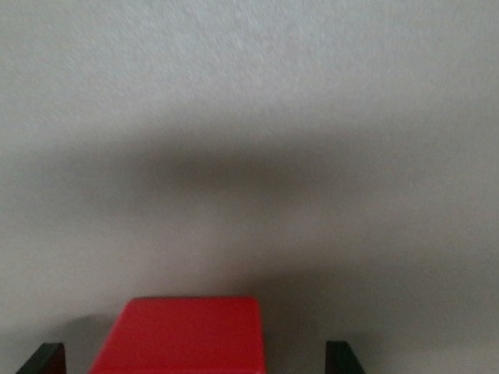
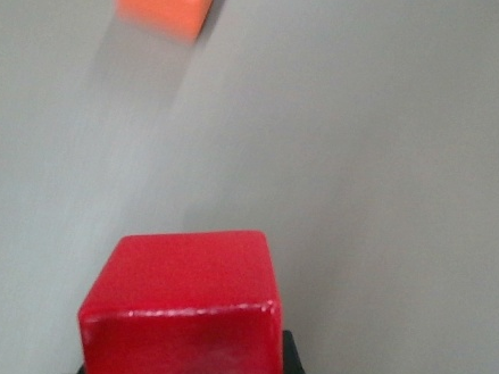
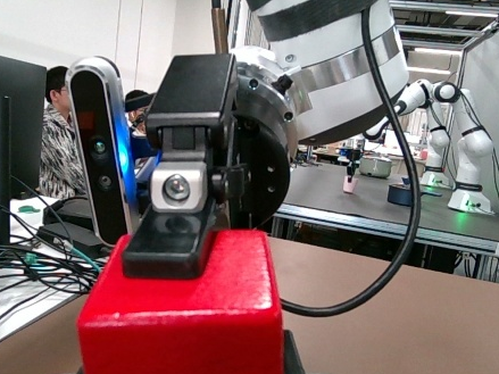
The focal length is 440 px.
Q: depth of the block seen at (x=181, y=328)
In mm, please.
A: By my estimate, the block seen at (x=181, y=328) is 100 mm from the camera.
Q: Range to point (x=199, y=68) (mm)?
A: The distance from the camera to point (x=199, y=68) is 167 mm.
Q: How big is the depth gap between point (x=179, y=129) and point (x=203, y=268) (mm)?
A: From the camera, point (x=179, y=129) is more distant than point (x=203, y=268) by 23 mm.
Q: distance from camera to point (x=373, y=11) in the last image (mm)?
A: By my estimate, point (x=373, y=11) in the last image is 307 mm from the camera.
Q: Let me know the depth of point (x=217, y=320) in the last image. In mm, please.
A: From where the picture was taken, point (x=217, y=320) in the last image is about 101 mm away.
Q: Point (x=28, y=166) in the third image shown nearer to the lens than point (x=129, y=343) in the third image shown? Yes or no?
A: No
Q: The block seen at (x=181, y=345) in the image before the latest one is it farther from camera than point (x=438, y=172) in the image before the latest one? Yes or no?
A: No
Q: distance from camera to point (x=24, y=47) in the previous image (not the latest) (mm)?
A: Point (x=24, y=47) in the previous image (not the latest) lies at roughly 232 mm from the camera.
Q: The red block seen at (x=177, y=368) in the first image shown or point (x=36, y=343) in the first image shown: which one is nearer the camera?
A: Out of the red block seen at (x=177, y=368) in the first image shown and point (x=36, y=343) in the first image shown, closest to the camera is the red block seen at (x=177, y=368) in the first image shown.
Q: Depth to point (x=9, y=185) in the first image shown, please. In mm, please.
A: Point (x=9, y=185) in the first image shown is at a depth of 149 mm.
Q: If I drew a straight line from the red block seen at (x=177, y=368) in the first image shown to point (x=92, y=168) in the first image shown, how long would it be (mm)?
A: A straight line from the red block seen at (x=177, y=368) in the first image shown to point (x=92, y=168) in the first image shown would be 72 mm long.
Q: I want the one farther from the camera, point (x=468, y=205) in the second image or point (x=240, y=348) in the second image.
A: Comparing point (x=240, y=348) in the second image and point (x=468, y=205) in the second image, the more distant object is point (x=468, y=205) in the second image.
